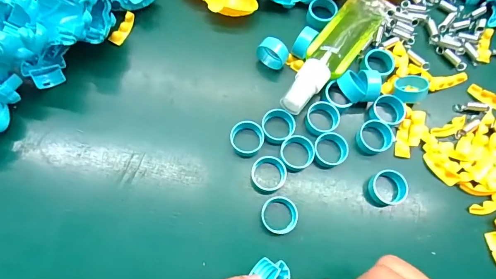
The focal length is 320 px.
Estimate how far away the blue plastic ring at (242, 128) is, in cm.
24.8
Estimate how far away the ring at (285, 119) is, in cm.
25.3
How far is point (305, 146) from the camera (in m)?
0.242
